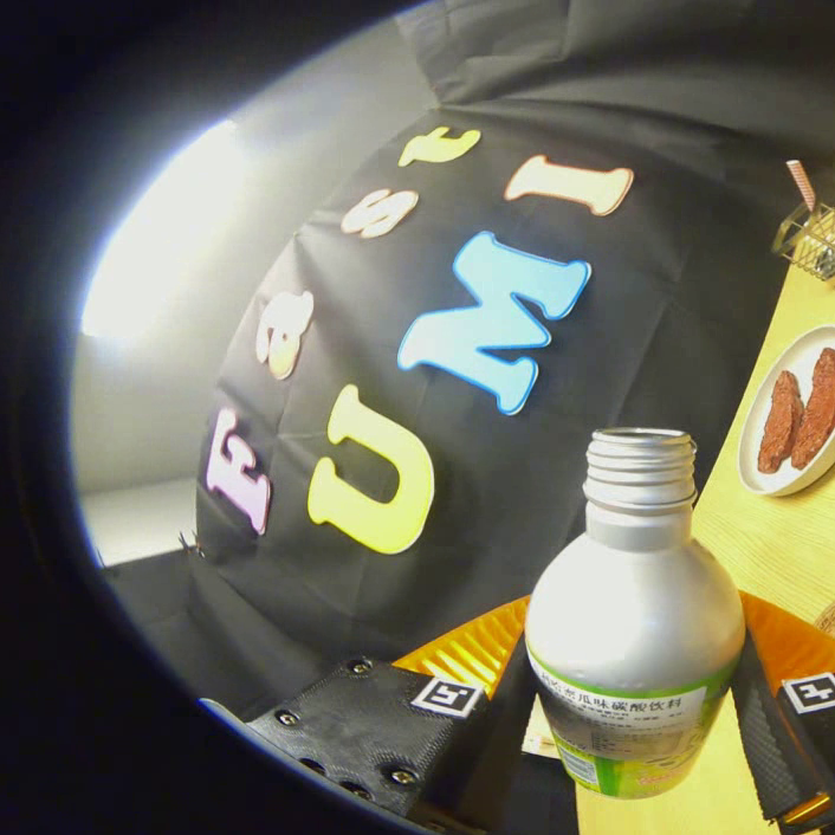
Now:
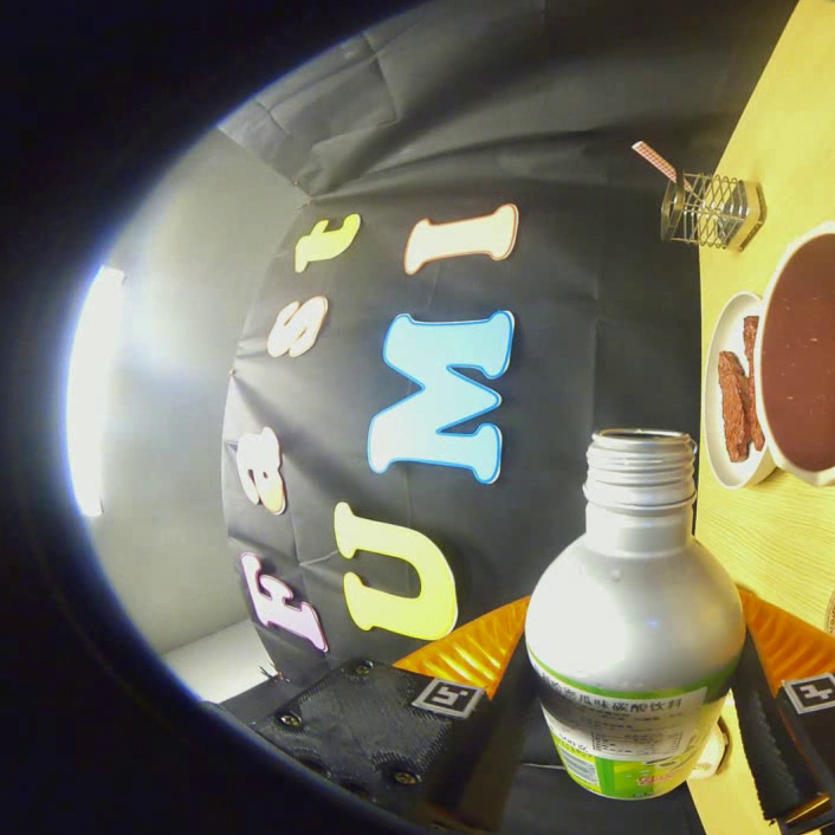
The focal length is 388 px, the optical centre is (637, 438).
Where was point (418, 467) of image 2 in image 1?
[443, 376]
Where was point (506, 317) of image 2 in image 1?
[584, 268]
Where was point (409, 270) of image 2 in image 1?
[508, 196]
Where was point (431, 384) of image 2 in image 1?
[488, 304]
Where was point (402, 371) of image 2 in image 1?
[465, 283]
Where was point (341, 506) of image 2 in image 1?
[349, 389]
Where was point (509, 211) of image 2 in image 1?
[624, 175]
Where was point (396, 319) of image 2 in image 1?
[479, 235]
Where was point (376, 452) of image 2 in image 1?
[408, 349]
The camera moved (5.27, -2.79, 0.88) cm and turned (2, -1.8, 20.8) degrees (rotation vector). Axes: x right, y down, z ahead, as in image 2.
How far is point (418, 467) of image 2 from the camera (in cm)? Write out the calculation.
Same point in image 1: (443, 376)
Lens distortion: too large to triangulate
Estimated depth ≈ 61.9 cm
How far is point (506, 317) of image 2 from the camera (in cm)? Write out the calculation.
Same point in image 1: (584, 268)
Lens distortion: too large to triangulate
Estimated depth ≈ 64.7 cm
